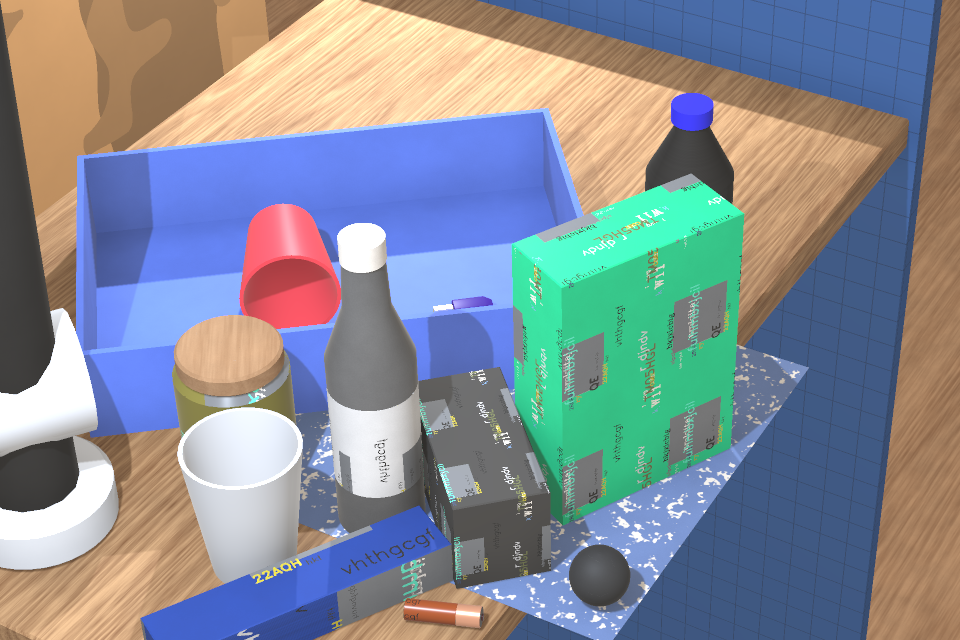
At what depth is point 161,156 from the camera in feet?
5.537

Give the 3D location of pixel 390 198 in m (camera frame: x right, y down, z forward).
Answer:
(-0.074, -0.100, 1.744)

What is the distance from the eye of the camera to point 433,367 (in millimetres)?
1530

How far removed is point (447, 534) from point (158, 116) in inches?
33.19

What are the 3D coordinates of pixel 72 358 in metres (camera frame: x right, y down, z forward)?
(-0.262, 0.025, 1.358)

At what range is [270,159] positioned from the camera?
170.4cm

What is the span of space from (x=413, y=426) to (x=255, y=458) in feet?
0.360

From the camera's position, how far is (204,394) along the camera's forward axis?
1.399 metres

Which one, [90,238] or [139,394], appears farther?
[90,238]

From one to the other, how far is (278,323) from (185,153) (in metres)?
0.178

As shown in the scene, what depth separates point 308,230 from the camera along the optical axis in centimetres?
160.7

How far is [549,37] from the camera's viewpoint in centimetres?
195.9

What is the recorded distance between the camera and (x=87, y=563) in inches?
55.90

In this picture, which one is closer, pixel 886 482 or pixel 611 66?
pixel 611 66

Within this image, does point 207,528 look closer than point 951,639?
Yes

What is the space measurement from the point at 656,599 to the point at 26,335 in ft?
3.867

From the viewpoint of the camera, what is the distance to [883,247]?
192.1cm
